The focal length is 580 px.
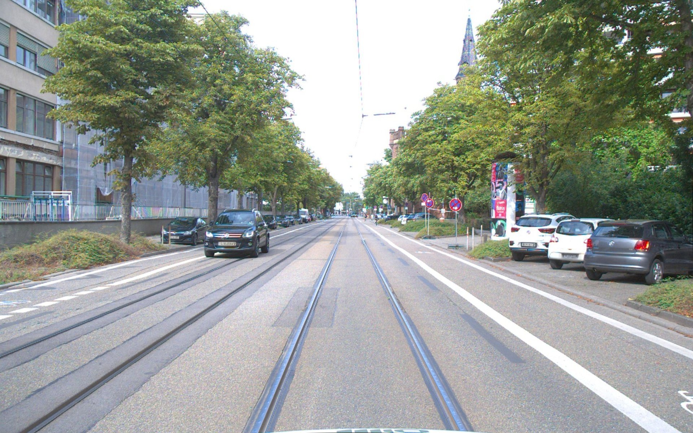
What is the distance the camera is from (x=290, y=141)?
64.2 meters

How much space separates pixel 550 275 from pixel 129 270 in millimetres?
11391

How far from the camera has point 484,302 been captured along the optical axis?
10432 mm

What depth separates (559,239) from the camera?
1709cm

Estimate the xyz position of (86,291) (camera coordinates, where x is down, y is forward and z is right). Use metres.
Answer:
(1.50, 11.70, -5.34)

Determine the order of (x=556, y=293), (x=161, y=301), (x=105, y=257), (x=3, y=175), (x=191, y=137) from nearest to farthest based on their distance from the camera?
(x=161, y=301)
(x=556, y=293)
(x=105, y=257)
(x=191, y=137)
(x=3, y=175)

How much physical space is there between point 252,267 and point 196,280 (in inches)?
134

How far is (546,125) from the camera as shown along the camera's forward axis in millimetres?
24342

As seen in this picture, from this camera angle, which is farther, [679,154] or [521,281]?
[679,154]

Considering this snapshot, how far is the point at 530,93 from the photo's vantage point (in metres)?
24.5

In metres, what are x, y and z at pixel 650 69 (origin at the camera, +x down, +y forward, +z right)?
(-3.67, 15.61, 7.98)

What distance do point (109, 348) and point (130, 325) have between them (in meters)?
1.35

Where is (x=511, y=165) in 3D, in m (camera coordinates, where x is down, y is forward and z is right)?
(-2.13, 27.49, 7.52)

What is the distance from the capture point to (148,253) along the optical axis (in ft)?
73.6

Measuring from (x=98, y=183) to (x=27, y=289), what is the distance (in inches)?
1440

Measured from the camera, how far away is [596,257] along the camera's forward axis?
14011 mm

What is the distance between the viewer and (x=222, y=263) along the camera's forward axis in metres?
17.7

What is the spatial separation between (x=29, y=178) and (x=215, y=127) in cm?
1988

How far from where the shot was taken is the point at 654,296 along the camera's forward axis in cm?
992

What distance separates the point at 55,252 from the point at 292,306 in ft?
35.1

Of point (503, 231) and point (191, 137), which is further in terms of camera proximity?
point (191, 137)

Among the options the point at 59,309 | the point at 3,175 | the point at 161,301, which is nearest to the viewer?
the point at 59,309

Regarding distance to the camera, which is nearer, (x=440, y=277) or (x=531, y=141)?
(x=440, y=277)
